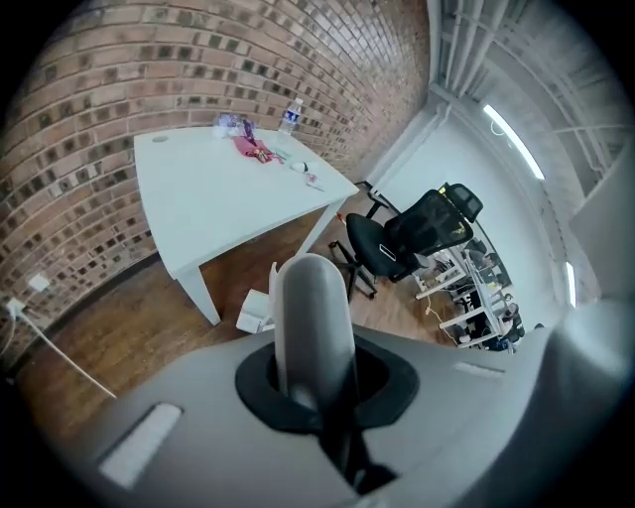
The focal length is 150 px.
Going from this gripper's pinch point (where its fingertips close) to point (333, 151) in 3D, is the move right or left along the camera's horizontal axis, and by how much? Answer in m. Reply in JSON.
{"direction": "right", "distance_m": 0.134}

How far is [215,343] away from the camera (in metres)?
0.639

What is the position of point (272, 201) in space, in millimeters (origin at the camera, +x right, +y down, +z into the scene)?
(-121, -121, 363)

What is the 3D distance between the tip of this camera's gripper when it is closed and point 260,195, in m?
0.347

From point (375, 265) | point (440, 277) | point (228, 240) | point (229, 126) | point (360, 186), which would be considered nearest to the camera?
point (228, 240)

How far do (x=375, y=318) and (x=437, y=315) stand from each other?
4.698 feet

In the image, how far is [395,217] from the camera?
119.8cm

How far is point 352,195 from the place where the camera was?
8.498 ft

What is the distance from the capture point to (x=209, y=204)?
10.43 inches

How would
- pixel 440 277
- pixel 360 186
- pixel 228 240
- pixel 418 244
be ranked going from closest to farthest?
pixel 228 240 < pixel 418 244 < pixel 440 277 < pixel 360 186

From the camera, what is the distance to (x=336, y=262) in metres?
1.440

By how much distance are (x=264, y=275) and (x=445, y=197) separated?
5.014 feet

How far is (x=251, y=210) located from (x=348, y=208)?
6.799 feet

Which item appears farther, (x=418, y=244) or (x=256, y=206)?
(x=418, y=244)

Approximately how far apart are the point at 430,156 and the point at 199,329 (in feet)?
13.145

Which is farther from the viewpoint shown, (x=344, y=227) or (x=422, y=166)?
(x=422, y=166)

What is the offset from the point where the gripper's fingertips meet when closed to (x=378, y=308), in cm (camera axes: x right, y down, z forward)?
(56.4, 52.2, 124.7)

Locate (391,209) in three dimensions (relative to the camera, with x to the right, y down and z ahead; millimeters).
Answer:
(1664, -921, 3250)

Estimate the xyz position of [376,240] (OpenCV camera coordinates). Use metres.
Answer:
(0.408, -0.063, 1.044)

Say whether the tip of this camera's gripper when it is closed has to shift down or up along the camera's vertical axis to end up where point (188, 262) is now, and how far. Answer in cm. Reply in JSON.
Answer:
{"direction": "up", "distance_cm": 3.3}

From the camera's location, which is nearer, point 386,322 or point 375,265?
point 375,265

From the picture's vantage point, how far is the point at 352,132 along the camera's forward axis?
4.265ft

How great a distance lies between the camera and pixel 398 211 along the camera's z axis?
10.659 feet

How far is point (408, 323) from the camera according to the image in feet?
4.698

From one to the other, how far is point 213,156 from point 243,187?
17.6 cm

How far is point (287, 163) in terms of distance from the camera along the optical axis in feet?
1.720

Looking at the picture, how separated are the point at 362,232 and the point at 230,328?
1.015 meters
